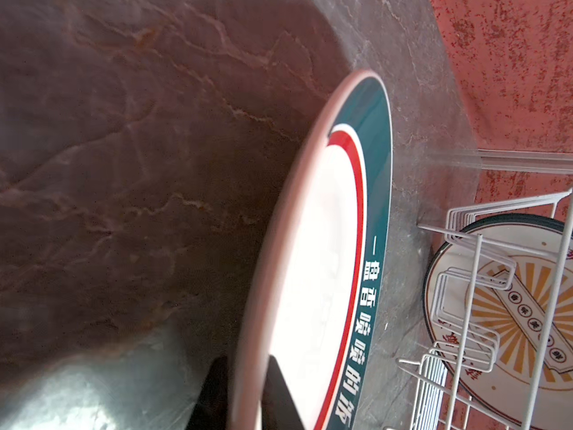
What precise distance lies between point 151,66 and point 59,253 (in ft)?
0.185

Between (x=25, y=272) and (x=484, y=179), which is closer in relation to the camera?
(x=25, y=272)

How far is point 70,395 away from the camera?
0.268 ft

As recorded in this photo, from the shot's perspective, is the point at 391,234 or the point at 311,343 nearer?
the point at 311,343

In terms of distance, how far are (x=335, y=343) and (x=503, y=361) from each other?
0.913ft

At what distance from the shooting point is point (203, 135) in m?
0.105

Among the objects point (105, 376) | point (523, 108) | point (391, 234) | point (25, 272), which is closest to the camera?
point (25, 272)

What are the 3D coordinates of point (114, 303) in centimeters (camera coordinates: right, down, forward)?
(-5.3, 2.6, 8.8)

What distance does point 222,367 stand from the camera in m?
0.087

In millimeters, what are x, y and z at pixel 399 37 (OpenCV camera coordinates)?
(82, -124, 234)

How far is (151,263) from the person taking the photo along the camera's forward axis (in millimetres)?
96

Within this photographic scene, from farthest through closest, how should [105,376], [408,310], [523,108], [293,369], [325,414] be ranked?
[523,108]
[408,310]
[325,414]
[293,369]
[105,376]

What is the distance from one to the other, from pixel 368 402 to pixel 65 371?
0.310 meters

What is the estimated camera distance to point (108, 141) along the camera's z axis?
0.078 m

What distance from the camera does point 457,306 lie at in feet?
1.284

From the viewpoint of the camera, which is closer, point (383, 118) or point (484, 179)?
point (383, 118)

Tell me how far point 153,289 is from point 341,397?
157mm

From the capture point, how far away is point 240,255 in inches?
5.19

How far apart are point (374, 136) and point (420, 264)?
0.895ft

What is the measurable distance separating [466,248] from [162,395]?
14.51 inches

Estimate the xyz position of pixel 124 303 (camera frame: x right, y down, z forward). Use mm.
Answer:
(-52, 26, 91)

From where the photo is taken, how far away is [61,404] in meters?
0.080

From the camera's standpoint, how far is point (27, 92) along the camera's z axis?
0.202ft
